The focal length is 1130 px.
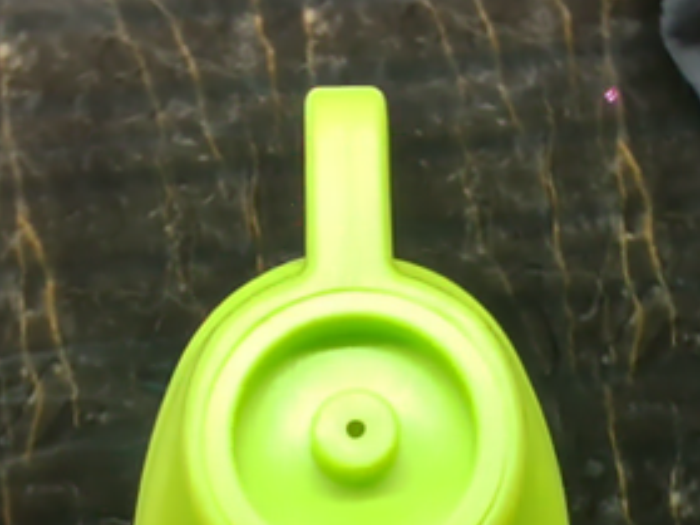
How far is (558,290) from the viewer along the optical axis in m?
0.558

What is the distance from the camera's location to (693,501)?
553 millimetres

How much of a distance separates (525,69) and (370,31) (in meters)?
0.079

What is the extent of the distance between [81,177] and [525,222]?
0.714 ft

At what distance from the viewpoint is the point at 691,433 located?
556mm

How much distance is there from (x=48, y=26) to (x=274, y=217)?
14.2 cm

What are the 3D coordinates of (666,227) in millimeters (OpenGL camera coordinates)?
(157, 17, -562)

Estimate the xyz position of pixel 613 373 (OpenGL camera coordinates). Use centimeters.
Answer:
(13.1, -5.5, -55.6)

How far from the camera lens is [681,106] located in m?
0.567

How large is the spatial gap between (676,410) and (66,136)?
32.7 centimetres

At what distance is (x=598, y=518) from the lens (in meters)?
0.551

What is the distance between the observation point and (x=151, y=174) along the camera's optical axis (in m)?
0.556

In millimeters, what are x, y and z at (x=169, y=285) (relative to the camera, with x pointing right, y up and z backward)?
(-88, -11, -552)

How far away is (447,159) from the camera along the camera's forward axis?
0.561 meters

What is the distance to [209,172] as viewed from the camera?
1.828 feet

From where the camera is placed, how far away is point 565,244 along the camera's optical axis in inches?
22.05

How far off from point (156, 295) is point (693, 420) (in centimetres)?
27.2

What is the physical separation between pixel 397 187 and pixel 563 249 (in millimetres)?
88
